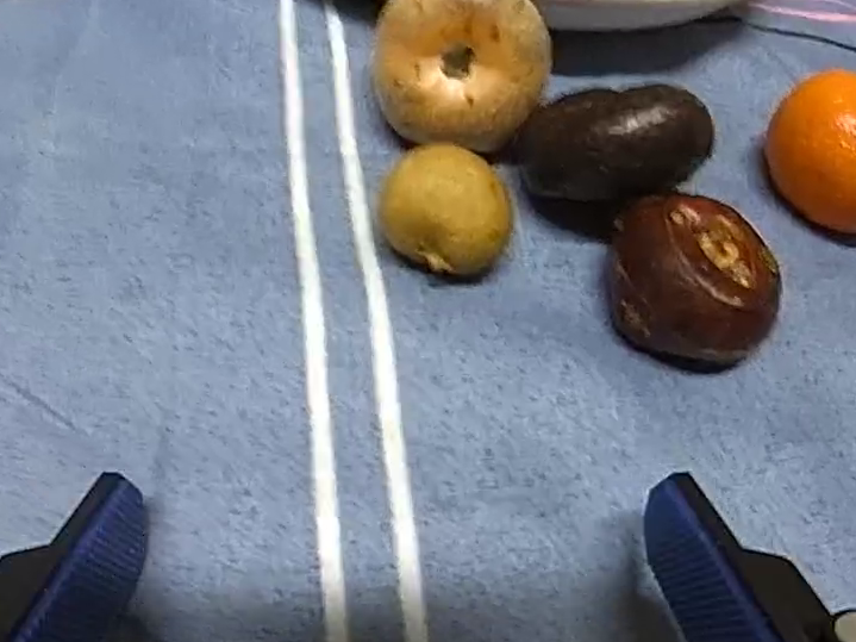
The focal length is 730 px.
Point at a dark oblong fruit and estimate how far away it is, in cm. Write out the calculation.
Location: (613, 139)
Endpoints: (608, 88), (617, 207)
Apparent size = sqrt((617 - 608)^2 + (207 - 88)^2) = 119 px
Real size: about 2.6 cm
Depth = focal length * real size / apparent size = 730 * 2.6 / 119 = 15.9 cm
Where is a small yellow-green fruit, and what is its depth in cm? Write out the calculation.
Location: (447, 207)
Endpoints: (382, 181), (510, 240)
Apparent size = sqrt((510 - 382)^2 + (240 - 181)^2) = 141 px
Real size: about 2.9 cm
Depth = focal length * real size / apparent size = 730 * 2.9 / 141 = 15.0 cm
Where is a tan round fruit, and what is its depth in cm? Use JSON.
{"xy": [458, 60], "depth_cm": 16.9}
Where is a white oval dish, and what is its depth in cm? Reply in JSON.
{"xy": [631, 4], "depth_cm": 18.5}
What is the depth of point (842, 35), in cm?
24.8
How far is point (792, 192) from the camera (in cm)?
18.0
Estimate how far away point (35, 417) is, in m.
0.129
